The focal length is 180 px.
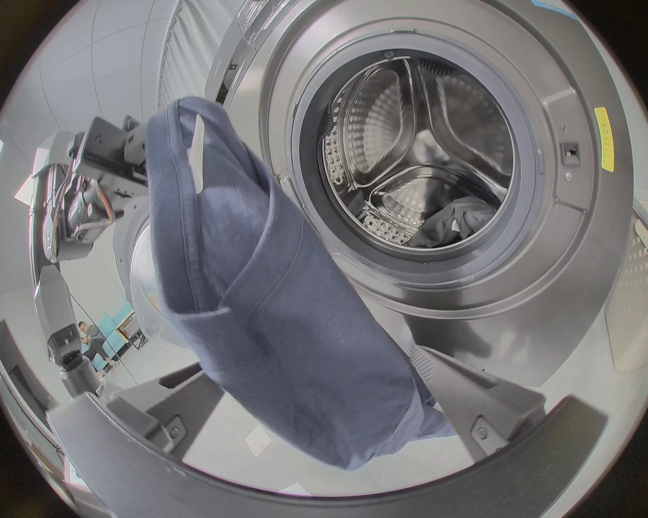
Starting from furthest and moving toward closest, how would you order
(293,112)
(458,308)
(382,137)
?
(382,137)
(458,308)
(293,112)

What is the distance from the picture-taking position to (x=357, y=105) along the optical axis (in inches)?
14.71

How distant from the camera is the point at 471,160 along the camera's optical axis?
29.1 cm

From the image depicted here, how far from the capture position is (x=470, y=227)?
8.96 inches

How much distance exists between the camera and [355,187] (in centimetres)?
54.4

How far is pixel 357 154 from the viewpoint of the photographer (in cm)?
48.0

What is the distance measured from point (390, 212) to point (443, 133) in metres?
0.284

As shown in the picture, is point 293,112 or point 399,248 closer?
point 293,112

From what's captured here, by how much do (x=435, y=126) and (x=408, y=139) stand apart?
0.075 m

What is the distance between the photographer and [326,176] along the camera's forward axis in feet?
1.055

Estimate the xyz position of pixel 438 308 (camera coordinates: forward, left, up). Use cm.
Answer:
(25.1, -18.8, -8.3)

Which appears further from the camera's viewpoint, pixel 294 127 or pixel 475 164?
pixel 475 164

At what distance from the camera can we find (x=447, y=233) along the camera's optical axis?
0.258 meters

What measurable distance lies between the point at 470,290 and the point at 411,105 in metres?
0.404

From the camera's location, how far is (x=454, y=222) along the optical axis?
0.252 m

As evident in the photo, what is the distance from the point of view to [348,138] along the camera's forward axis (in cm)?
45.6

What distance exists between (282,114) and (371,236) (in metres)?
0.269

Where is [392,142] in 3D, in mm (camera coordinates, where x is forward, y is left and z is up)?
(385, -175, 301)

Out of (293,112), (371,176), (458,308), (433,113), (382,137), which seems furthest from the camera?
(371,176)

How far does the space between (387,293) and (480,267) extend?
0.170 metres

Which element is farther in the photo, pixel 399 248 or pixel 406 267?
pixel 399 248

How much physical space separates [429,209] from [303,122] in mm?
443

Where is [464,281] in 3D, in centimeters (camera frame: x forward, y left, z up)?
(19.1, -18.3, -3.0)
